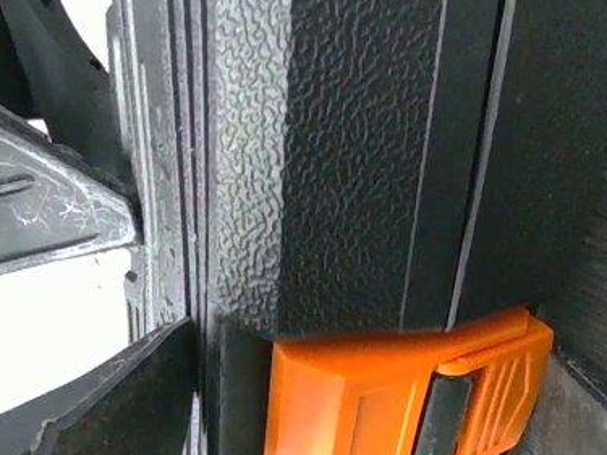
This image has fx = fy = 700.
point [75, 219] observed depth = 20.3 cm.
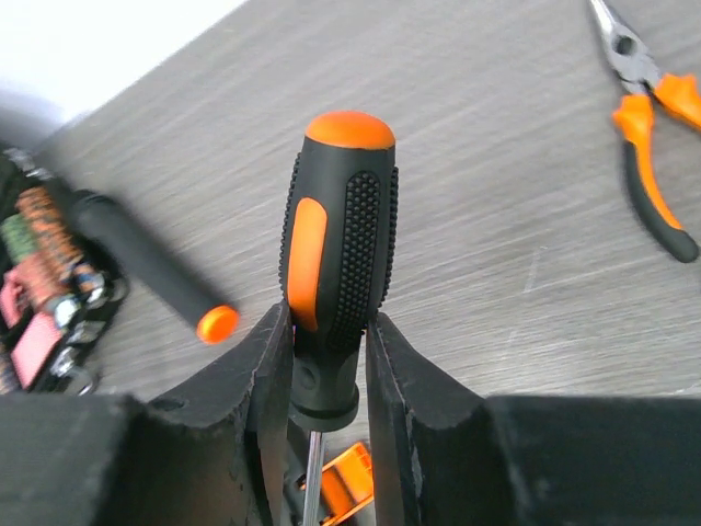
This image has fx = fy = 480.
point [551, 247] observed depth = 28.7 cm.
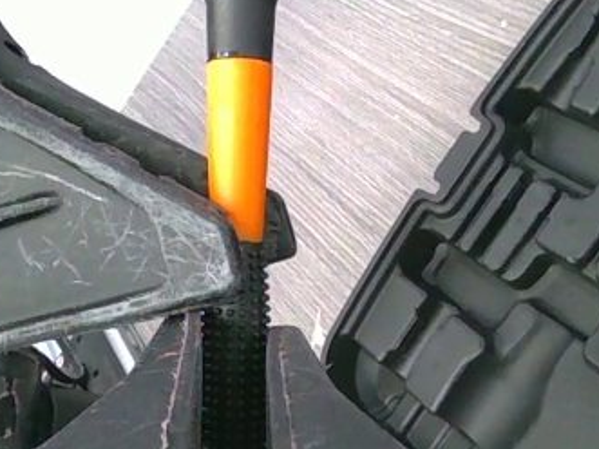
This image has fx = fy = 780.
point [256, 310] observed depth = 13.6 cm.
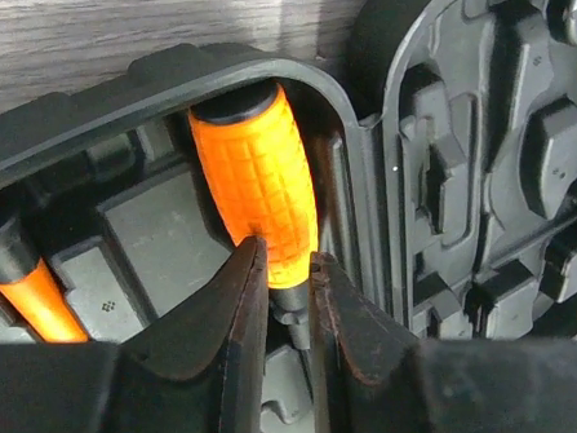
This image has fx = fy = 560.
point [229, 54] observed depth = 12.8 cm.
